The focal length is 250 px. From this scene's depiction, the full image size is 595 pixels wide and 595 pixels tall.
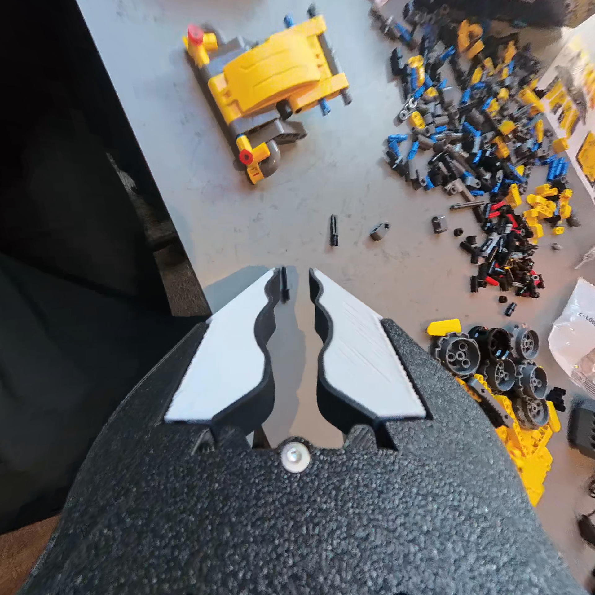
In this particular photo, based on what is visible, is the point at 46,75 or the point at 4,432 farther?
the point at 46,75

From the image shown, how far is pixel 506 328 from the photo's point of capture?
25.5cm

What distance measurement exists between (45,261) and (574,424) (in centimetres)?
64.6

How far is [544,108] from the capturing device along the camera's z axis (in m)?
0.28

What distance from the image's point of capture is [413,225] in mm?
215

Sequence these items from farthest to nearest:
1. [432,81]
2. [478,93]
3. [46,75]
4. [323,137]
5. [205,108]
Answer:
[46,75] → [478,93] → [432,81] → [323,137] → [205,108]

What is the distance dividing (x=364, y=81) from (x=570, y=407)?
415mm

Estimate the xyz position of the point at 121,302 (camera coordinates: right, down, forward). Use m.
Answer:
(-0.194, 0.005, 0.275)

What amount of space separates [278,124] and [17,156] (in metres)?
0.34

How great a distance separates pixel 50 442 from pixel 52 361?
5.8 cm

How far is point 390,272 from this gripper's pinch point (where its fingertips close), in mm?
94

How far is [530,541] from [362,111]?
9.57 inches

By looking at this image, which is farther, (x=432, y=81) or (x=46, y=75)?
(x=46, y=75)

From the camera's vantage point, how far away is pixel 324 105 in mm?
155

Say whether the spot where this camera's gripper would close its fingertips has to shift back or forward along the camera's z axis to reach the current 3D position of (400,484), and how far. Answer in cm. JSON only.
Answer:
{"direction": "back", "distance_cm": 10.5}

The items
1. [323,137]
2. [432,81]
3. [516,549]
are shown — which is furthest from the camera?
[432,81]

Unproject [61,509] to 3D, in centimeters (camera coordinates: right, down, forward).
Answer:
(-19.3, 17.3, 20.4)

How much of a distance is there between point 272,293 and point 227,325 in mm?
34

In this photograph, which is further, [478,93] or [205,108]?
[478,93]

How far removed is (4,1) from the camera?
0.23 m

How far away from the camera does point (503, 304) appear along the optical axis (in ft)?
0.83

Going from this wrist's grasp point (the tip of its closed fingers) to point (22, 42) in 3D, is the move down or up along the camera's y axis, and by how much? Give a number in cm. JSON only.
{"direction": "up", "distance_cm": 25.0}

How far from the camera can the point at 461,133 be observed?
230 mm

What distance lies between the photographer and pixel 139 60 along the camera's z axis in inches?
5.64

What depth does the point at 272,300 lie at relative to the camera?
10.8cm

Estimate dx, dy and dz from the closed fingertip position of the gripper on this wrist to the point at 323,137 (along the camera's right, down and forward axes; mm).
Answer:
(20, -104, 32)

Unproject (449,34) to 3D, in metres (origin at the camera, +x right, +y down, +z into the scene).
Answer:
(0.134, -0.232, 0.221)
